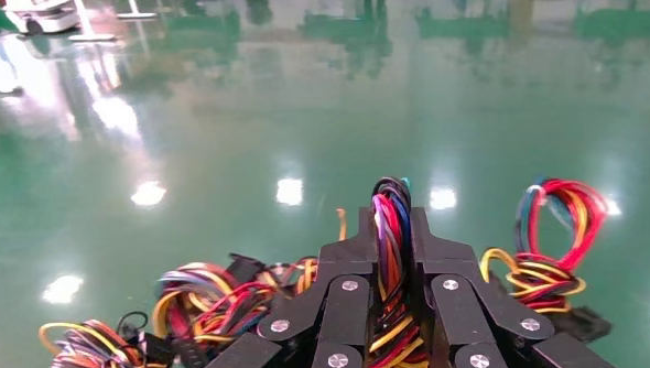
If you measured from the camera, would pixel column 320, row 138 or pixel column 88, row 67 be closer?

pixel column 320, row 138

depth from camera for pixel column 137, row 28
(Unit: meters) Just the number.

4.70

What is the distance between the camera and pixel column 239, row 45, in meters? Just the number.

4.06

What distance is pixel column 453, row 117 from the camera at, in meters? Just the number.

2.71

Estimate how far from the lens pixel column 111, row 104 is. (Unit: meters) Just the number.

3.24

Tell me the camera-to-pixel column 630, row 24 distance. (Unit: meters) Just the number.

3.91

